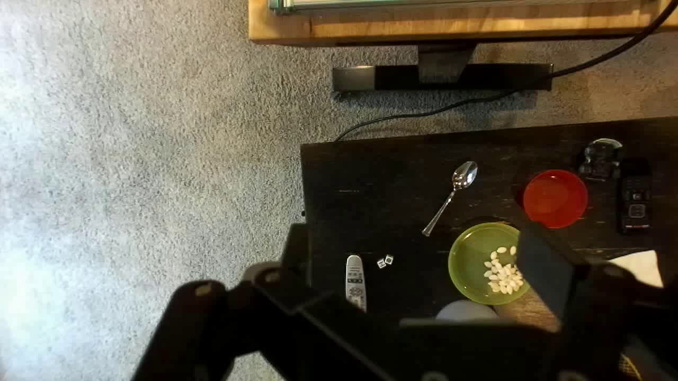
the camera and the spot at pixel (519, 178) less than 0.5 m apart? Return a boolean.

False

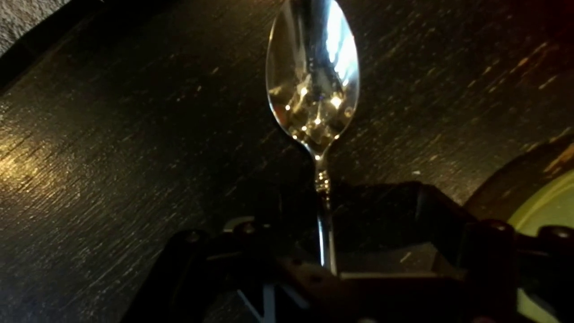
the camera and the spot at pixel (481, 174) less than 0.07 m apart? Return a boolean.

False

